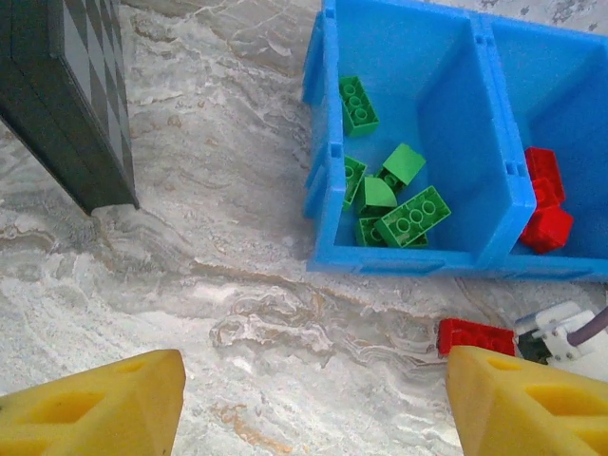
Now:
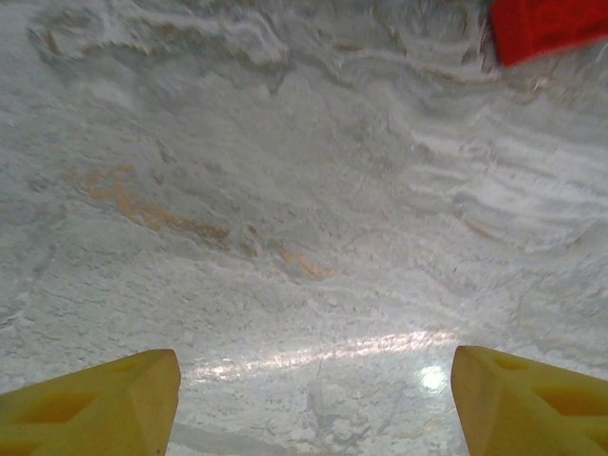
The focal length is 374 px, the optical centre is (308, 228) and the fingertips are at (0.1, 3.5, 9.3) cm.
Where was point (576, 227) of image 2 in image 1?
out of view
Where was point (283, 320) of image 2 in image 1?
out of view
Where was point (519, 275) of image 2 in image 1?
out of view
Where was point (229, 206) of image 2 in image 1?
[293, 432]
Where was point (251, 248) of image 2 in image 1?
out of view
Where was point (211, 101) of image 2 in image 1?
[291, 370]
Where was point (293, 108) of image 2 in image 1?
[333, 376]
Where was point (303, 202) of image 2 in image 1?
[335, 433]
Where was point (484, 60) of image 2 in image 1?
[439, 351]
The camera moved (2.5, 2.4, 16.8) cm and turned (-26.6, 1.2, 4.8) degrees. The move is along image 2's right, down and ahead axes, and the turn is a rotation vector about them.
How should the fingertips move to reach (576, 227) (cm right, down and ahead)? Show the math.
In image 1: out of view, so can't triangulate
Depth by eye ≈ 21.0 cm
Right of the camera ≈ 15.2 cm
Down from the camera ≈ -0.1 cm
Offset = (right, down, depth) − fingertips = (15.2, -0.1, 21.0) − (0.1, 3.5, 9.3) = (15.1, -3.6, 11.7) cm
If I closed now, would that point be between the fingertips? no
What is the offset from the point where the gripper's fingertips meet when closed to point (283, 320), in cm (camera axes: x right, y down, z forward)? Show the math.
In image 1: out of view, so can't triangulate
Depth by eye ≈ 17.9 cm
Right of the camera = (x − centre x) × depth ÷ focal length = (283 − 308) × 17.9 ÷ 374 = -1.2 cm
Down from the camera = (y − centre y) × depth ÷ focal length = (320 − 228) × 17.9 ÷ 374 = 4.4 cm
Offset = (right, down, depth) − fingertips = (-1.2, 4.4, 17.9) − (0.1, 3.5, 9.3) = (-1.3, 0.9, 8.6) cm
If I closed now, would that point be between the fingertips? no
